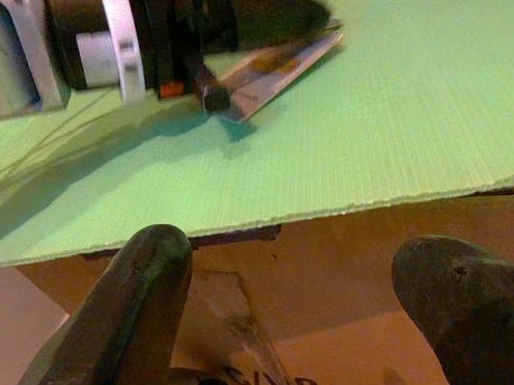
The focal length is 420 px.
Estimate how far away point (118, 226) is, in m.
0.188
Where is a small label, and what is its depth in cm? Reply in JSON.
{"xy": [95, 46], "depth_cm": 19.0}
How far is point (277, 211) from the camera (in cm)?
16.3
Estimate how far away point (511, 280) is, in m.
0.072
